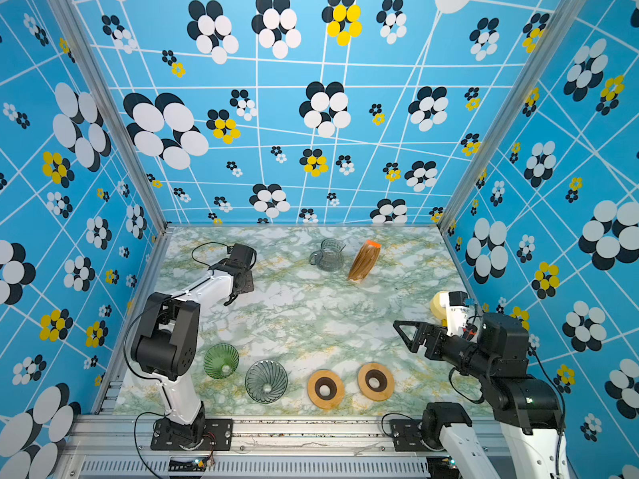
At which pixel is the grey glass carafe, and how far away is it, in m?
(330, 258), 1.036 m
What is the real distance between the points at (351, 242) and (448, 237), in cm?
43.2
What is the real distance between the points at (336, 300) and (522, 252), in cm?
56.4
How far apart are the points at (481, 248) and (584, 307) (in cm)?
38.7
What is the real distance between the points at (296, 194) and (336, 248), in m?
0.27
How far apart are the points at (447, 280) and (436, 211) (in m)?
0.32
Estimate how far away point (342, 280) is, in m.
1.06
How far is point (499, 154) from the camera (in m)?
0.94
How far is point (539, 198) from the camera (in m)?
0.80
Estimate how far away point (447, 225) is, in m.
1.23
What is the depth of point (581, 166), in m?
0.69
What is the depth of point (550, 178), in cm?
77.0
